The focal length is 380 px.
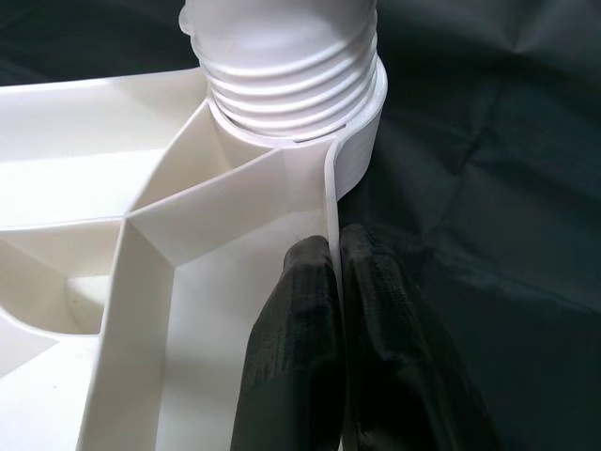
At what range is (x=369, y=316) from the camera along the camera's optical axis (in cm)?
6.2

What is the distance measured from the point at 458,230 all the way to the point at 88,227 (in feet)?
0.442

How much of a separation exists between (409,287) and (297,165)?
68 mm

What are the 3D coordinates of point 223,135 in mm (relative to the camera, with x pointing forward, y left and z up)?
(139, 29, 32)

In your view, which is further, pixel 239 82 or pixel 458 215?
pixel 458 215

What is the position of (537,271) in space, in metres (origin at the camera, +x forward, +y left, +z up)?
(0.136, -0.083, -0.016)

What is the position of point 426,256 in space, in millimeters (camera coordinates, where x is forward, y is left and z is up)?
(142, -45, -12)

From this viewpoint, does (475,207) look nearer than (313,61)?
No

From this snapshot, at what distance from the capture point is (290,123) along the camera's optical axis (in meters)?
0.118

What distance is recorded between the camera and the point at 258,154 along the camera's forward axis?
12.8 centimetres

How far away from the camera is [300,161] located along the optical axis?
0.125 meters

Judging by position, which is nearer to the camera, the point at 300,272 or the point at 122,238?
the point at 300,272

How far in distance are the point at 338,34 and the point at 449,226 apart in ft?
0.272

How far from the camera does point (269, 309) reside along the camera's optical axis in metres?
0.070

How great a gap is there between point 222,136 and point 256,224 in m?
0.035

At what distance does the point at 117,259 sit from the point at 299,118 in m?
0.069

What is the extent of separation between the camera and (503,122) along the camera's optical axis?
173 mm

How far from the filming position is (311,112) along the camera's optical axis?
0.377ft

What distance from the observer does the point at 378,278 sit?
68 mm

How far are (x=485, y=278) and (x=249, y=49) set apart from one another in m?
0.108

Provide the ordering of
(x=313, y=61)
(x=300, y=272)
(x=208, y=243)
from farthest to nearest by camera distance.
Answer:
1. (x=208, y=243)
2. (x=313, y=61)
3. (x=300, y=272)

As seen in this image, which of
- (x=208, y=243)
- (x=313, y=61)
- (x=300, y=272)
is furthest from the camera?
(x=208, y=243)

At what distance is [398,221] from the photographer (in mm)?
151
